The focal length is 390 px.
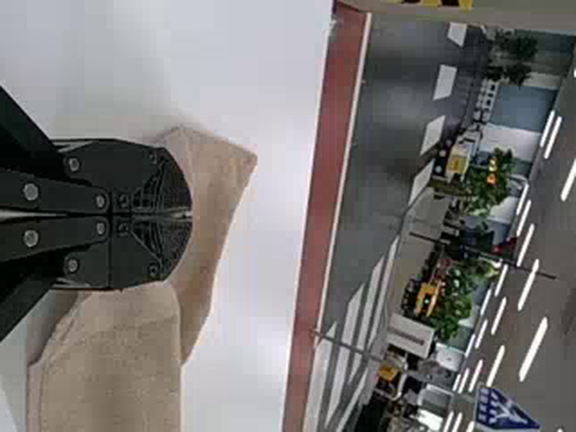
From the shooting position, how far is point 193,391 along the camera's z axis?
21.26 inches

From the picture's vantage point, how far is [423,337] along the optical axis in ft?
24.272

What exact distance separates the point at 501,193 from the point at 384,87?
6.547m

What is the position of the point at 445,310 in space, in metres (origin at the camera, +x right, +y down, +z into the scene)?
(4.273, 2.565, 10.217)

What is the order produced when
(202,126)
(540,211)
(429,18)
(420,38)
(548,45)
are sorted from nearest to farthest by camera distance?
(202,126), (429,18), (420,38), (540,211), (548,45)

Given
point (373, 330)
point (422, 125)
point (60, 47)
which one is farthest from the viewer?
point (373, 330)

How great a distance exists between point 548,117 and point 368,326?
10.766 meters

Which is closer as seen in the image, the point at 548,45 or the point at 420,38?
the point at 420,38

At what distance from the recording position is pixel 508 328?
349.78 inches

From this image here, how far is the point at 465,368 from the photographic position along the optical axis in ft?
42.064

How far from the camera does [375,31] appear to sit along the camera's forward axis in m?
2.996

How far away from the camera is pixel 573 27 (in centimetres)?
190.9

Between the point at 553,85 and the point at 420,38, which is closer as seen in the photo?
the point at 420,38

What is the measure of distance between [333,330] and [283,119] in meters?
4.341

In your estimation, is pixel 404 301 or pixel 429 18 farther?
pixel 404 301

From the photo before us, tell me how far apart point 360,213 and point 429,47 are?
8.275 ft

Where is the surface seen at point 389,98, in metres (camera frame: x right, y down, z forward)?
(1.050, -1.215, 3.926)

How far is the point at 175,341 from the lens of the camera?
40.1cm

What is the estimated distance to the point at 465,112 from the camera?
11.304m

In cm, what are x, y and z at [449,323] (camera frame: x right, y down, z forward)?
(432.3, 287.5, 1009.4)

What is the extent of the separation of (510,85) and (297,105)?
48.921ft

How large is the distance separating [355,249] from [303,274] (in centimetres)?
146.5

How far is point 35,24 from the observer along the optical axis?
25.6cm
